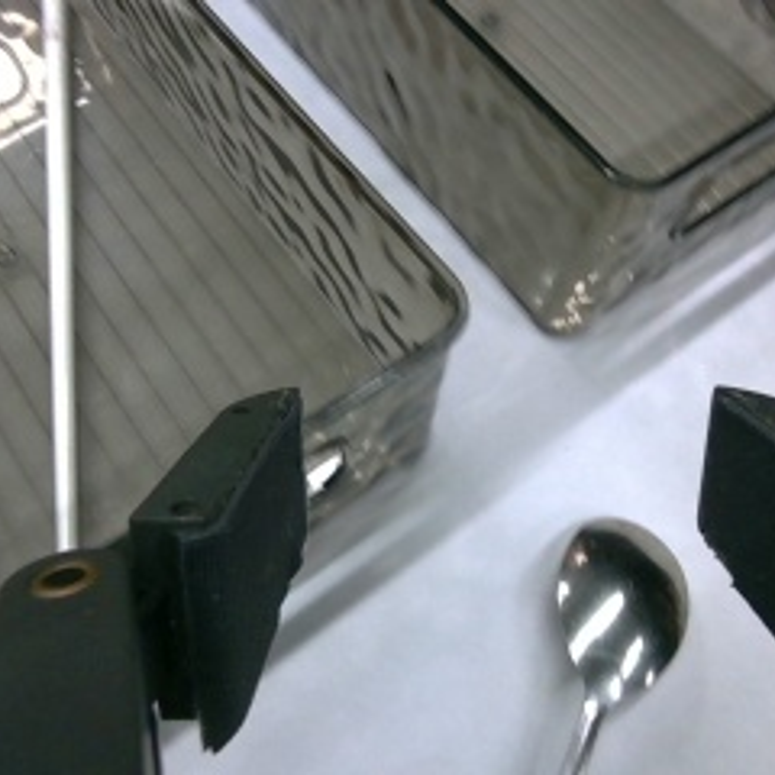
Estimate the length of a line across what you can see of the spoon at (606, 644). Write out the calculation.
Physical size: about 3.0 cm
Opposite edges: (568, 646), (678, 642)
Apparent size = sqrt((678 - 568)^2 + (646 - 642)^2) = 110 px
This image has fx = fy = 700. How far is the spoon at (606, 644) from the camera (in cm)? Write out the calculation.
Distance from the camera = focal length * physical size / apparent size = 700 * 3.0 / 110 = 19.1 cm
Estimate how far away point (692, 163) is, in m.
0.163
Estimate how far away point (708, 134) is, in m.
0.270
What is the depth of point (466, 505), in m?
0.204
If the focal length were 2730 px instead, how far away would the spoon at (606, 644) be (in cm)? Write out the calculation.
Distance from the camera = focal length * physical size / apparent size = 2730 * 3.0 / 110 = 74.5 cm
